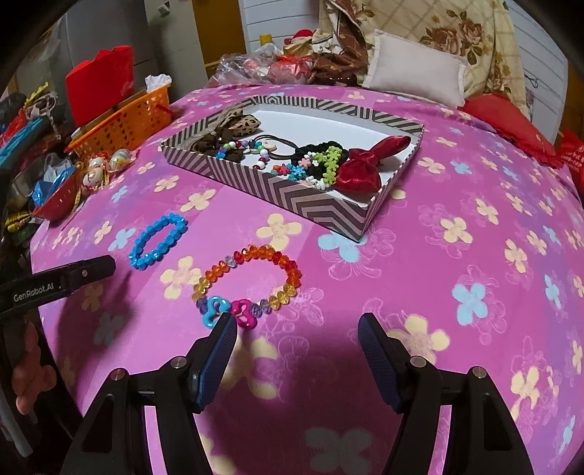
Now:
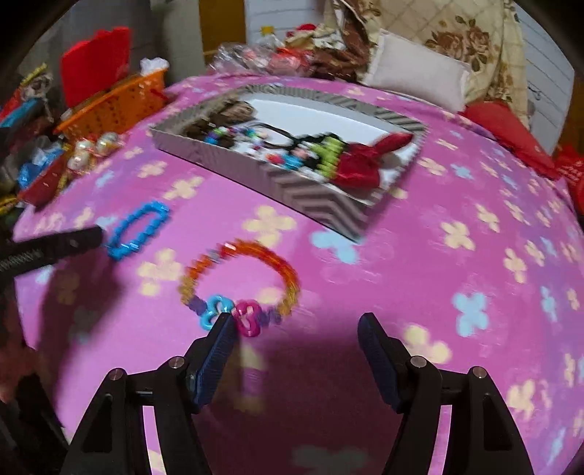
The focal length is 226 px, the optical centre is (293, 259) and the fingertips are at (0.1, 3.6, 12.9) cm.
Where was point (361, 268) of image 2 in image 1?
[362, 265]
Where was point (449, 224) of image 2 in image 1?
[446, 220]
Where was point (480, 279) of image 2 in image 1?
[478, 270]
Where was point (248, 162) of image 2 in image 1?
[255, 174]
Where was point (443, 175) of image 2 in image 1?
[441, 173]
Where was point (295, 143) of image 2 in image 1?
[298, 152]
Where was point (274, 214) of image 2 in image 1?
[283, 221]
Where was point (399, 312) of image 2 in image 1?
[399, 304]
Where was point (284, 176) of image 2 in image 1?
[289, 186]
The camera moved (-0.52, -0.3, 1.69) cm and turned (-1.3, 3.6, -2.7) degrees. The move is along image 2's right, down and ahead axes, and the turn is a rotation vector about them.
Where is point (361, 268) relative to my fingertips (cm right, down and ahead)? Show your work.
Match in image 1: (362, 265)
Lens distortion: small
Corrected for the turn = (362, 265) rotated by (1.3, -3.6, 2.7) degrees = (346, 263)
Disparity in x = 346 - 361 = -15 px
Pixels from centre = 346 - 293 = 53 px
Depth = (focal length * move right - pixels from centre * move ahead) / disparity = (226 * (-0.52) - 53 * 1.69) / (-15) = (-117.52 - 89.57) / (-15) = -207.09 / (-15) = 13.8 cm
Right of the camera = (x - centre x) * depth / focal length = (361 - 293) * 13.8 / 226 = 4.2 cm
Down from the camera = (y - centre y) * depth / focal length = (268 - 259) * 13.8 / 226 = 0.5 cm
Offset = (right, down, depth) - fingertips = (4.2, 0.5, 13.8) - (0.1, 3.6, 12.9) = (4.1, -3.1, 0.9) cm
Would the fingertips close on that exact spot? no
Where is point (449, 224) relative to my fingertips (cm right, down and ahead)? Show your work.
Match in image 1: (446, 220)
Lens distortion: large, but it has little effect on this depth
Corrected for the turn = (446, 220) rotated by (1.3, -3.6, 2.7) degrees = (428, 223)
Disparity in x = 428 - 449 = -21 px
Pixels from centre = 428 - 293 = 135 px
Depth = (focal length * move right - pixels from centre * move ahead) / disparity = (226 * (-0.52) - 135 * 1.69) / (-21) = (-117.52 - 228.15) / (-21) = -345.67 / (-21) = 16.5 cm
Right of the camera ≈ 13.9 cm
Down from the camera ≈ -3.1 cm
Offset = (right, down, depth) - fingertips = (13.9, -3.1, 16.5) - (0.1, 3.6, 12.9) = (13.8, -6.7, 3.6) cm
Would the fingertips close on that exact spot? no
